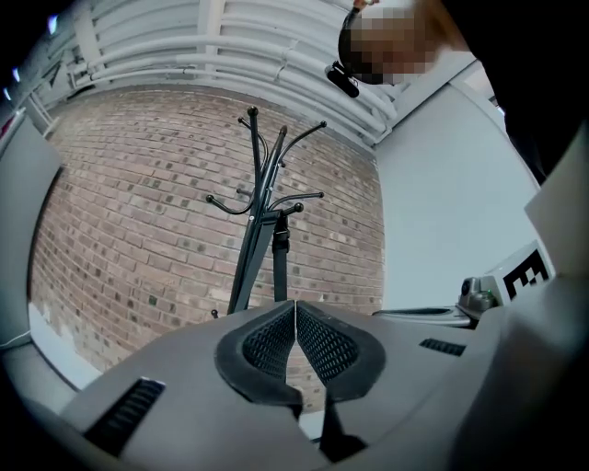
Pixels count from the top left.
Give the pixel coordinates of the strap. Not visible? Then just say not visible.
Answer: column 279, row 263
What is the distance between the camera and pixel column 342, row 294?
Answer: ~73.5cm.
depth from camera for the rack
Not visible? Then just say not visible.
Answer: ~33.9cm.
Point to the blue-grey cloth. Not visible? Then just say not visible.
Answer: not visible
